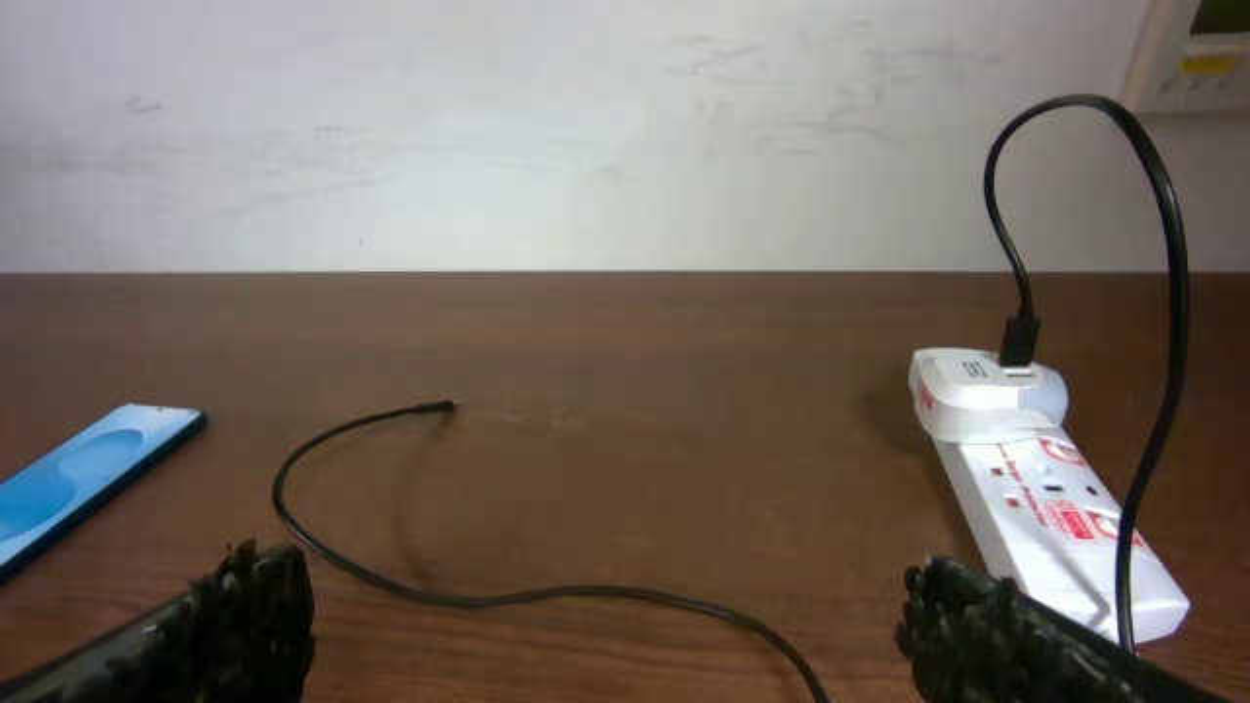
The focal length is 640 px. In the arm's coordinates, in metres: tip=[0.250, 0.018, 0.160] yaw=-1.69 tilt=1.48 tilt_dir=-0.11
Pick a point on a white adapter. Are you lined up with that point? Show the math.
White adapter: pixel (1040, 506)
Going straight down, the gripper lands: below the picture
Gap right in the picture ~ 0.189 m
Gap up in the picture ~ 0.160 m
Picture right, in the arm's axes = (cos(yaw), sin(yaw)) = (cos(-1.69), sin(-1.69)) = (-0.119, -0.993)
Picture up, in the arm's axes = (-sin(yaw), cos(yaw)) = (0.993, -0.119)
Move = gap right * picture right + gap up * picture up = 0.189 * (-0.119, -0.993) + 0.160 * (0.993, -0.119) = (0.136, -0.207) m
Goal = tip + move = (0.250, 0.018) + (0.136, -0.207) = (0.386, -0.189) m
Length of the move = sqrt(0.136**2 + (-0.207)**2) = 0.248 m
Lined up (within 0.02 m)? 0.248 >= 0.02, so no
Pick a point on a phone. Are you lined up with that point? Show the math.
Phone: pixel (67, 485)
Going straight down, the gripper lands: below the picture
Gap right in the picture ~ -0.345 m
Gap up in the picture ~ 0.221 m
Picture right, in the arm's axes = (cos(yaw), sin(yaw)) = (cos(-1.69), sin(-1.69)) = (-0.119, -0.993)
Picture up, in the arm's axes = (-sin(yaw), cos(yaw)) = (0.993, -0.119)
Move = gap right * picture right + gap up * picture up = -0.345 * (-0.119, -0.993) + 0.221 * (0.993, -0.119) = (0.261, 0.316) m
Goal = tip + move = (0.250, 0.018) + (0.261, 0.316) = (0.511, 0.334) m
Length of the move = sqrt(0.261**2 + 0.316**2) = 0.410 m
Lined up (within 0.02 m)? 0.410 >= 0.02, so no
